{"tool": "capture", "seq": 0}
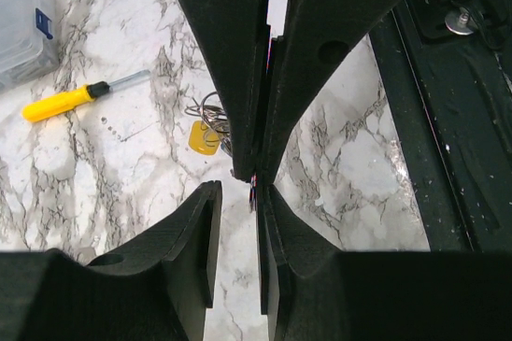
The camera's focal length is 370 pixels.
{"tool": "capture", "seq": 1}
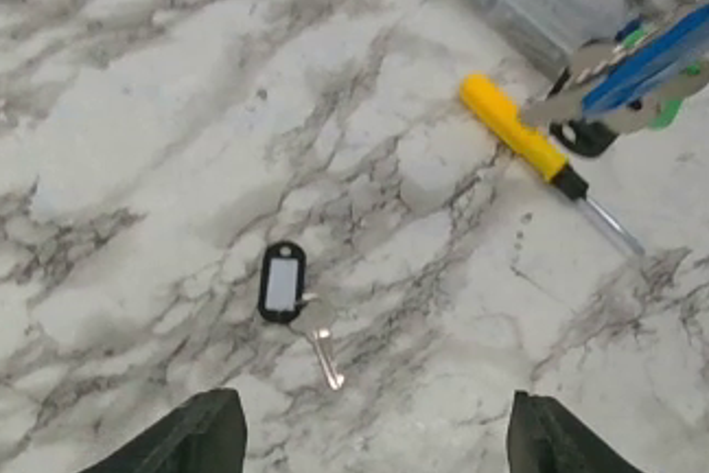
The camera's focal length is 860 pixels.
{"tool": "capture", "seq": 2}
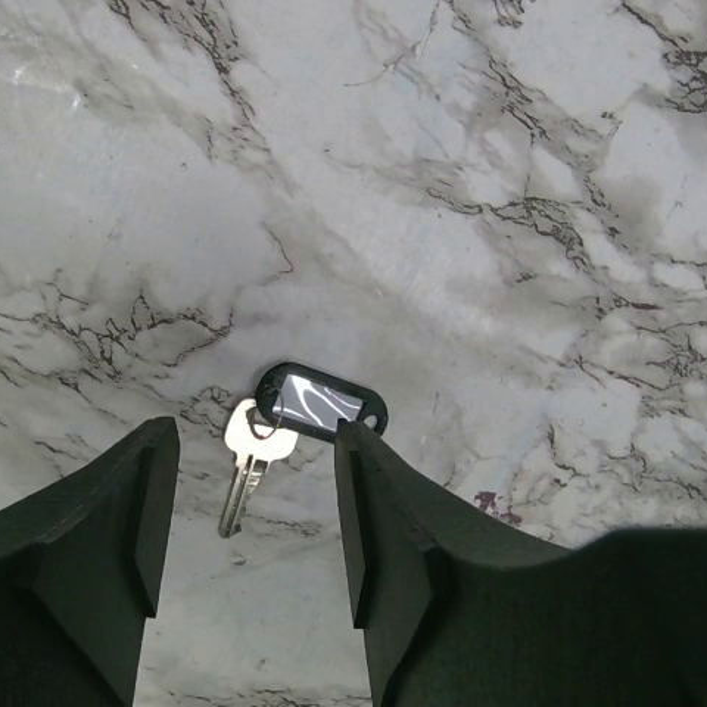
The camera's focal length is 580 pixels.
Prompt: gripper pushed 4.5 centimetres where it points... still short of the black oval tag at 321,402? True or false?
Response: False

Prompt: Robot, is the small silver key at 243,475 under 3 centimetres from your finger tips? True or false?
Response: False

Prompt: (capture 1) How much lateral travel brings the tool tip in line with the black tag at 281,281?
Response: Left by 6.1 centimetres

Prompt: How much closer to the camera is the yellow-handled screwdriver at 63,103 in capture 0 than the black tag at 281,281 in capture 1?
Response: 6.2 centimetres

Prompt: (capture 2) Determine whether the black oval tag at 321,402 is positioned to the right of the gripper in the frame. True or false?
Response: True

